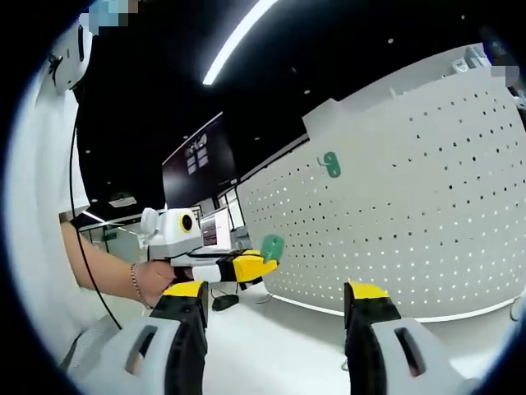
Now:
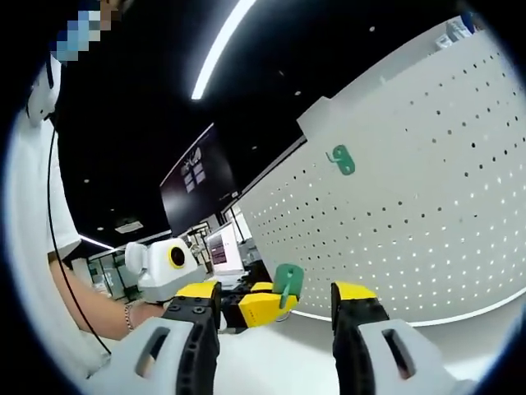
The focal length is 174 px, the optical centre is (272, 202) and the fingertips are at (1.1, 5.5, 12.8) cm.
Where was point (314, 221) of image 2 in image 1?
[302, 213]
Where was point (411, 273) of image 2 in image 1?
[393, 269]
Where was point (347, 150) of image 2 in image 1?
[336, 157]
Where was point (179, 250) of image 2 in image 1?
[189, 218]
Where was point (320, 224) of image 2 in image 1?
[308, 216]
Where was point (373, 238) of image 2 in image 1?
[353, 233]
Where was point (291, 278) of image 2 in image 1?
[274, 246]
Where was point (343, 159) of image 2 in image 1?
[331, 164]
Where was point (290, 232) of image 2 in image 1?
[280, 221]
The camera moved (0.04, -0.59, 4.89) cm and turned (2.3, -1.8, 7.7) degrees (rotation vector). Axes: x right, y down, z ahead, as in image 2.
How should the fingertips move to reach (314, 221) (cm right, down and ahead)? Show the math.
Match in image 1: (302, 213)
Lens distortion: small
Corrected for the turn = (302, 213) rotated by (-2.3, 1.8, -7.7) degrees = (309, 216)
Shift in x = 309 - 314 = -5 px, too small to triangulate
Estimated depth ≈ 30.5 cm
Right of the camera ≈ 7.5 cm
Down from the camera ≈ 3.5 cm
Offset = (right, down, depth) - fingertips = (7.5, 3.5, 30.5) - (1.1, 5.5, 12.8) = (6.4, -2.0, 17.7) cm
Is that point where the fingertips would close? no
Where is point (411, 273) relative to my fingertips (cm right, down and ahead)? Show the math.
Match in image 1: (393, 269)
Lens distortion: too large to triangulate
Estimated depth ≈ 17.8 cm
Right of the camera ≈ 20.3 cm
Down from the camera ≈ 10.5 cm
Offset = (right, down, depth) - fingertips = (20.3, 10.5, 17.8) - (1.1, 5.5, 12.8) = (19.2, 5.0, 5.0) cm
Is that point where the fingertips would close? no
